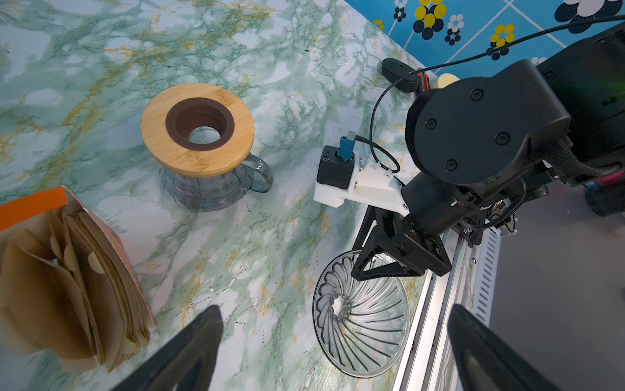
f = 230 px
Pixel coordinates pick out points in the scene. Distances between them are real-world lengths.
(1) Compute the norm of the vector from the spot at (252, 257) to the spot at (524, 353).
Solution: About 452 millimeters.
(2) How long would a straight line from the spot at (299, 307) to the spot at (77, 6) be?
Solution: About 527 millimeters.
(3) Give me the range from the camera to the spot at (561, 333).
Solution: About 385 millimeters.
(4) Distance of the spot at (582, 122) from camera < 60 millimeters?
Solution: No.
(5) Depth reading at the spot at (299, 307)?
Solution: About 306 millimeters.
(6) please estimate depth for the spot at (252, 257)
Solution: About 313 millimeters.
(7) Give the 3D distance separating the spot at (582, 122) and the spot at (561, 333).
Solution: About 470 millimeters.
